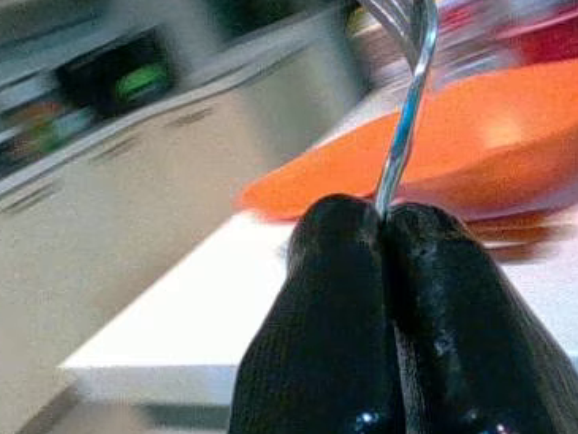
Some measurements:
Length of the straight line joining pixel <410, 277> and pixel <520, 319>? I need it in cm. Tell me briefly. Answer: Somewhere around 1.4 centimetres.
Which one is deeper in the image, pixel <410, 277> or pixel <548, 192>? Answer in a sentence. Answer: Pixel <548, 192> is more distant.
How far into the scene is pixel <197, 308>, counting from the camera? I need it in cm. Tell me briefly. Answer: About 49.5 centimetres.
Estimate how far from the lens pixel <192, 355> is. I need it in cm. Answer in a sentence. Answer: The depth is 42.5 centimetres.
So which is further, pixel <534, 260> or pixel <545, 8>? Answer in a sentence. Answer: The farther one is pixel <545, 8>.
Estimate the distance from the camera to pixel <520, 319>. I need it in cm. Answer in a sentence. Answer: Pixel <520, 319> sits about 6.6 centimetres away.
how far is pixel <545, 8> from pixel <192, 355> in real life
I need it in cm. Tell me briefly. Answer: approx 44.1 centimetres
